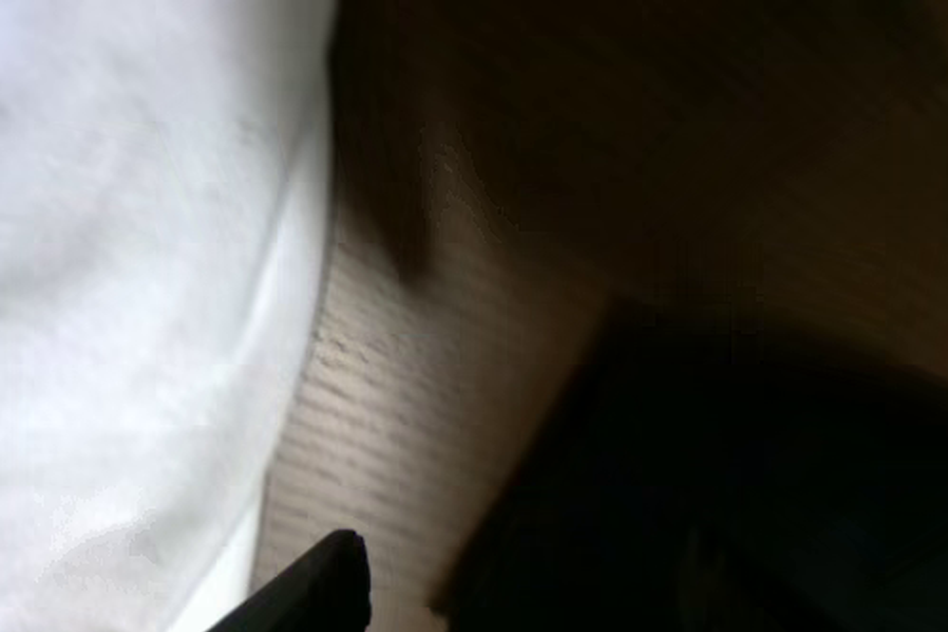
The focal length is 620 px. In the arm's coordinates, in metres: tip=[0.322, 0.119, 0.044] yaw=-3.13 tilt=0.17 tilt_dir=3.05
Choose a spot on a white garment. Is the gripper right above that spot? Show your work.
White garment: pixel (130, 145)
Spot straight below the gripper: (481, 381)
Gap right in the picture: about -0.059 m
Gap up in the picture: about 0.055 m
Picture right, in the arm's axes = (cos(yaw), sin(yaw)) = (cos(-3.13), sin(-3.13)) = (-1.000, -0.012)
Picture up, in the arm's axes = (-sin(yaw), cos(yaw)) = (0.012, -1.000)
Move = gap right * picture right + gap up * picture up = -0.059 * (-1.000, -0.012) + 0.055 * (0.012, -1.000) = (0.060, -0.054) m
New position = tip + move = (0.322, 0.119) + (0.060, -0.054) = (0.382, 0.065) m
Distance to move = sqrt(0.060^2 + (-0.054)^2) = 0.081 m
Lined up (within 0.02 m)? 0.081 >= 0.02, so no
